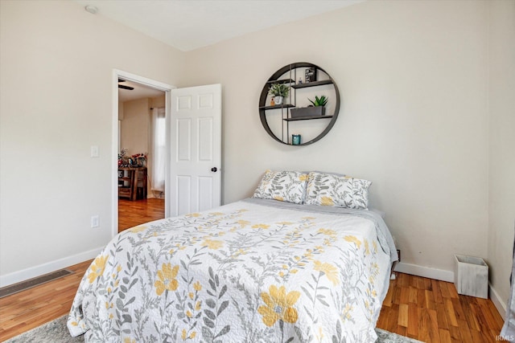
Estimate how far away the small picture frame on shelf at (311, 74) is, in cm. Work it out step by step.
Opposite edges: (310, 67), (310, 82)
Actual size ≈ 16.3 cm
Apparent size = 82 - 67 = 15 px
Focal length ≈ 270 px
Depth = focal length · actual size / apparent size = 270 · 16.3 / 15 = 293.4 cm
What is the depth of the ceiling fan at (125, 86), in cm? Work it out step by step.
Opposite edges: (117, 84), (134, 88)
Actual size ≈ 33.8 cm
Apparent size = √((134 - 117)² + (88 - 84)²) = 17 px
Depth = focal length · actual size / apparent size = 270 · 33.8 / 17 = 536.8 cm
